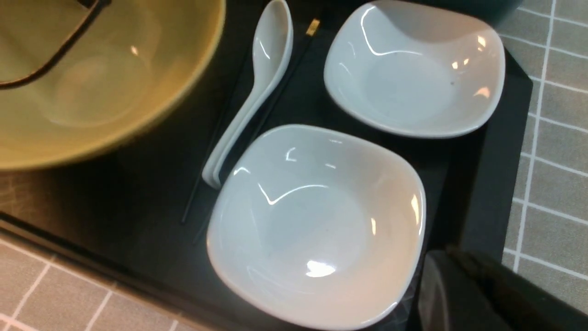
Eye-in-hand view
the spot at pixel (161, 65)–the white spoon near (257, 92) distance:
83 millimetres
camera range to the white spoon near (257, 92):
340 millimetres
the spot at pixel (289, 210) / the spot at pixel (459, 188) distance:
121 millimetres
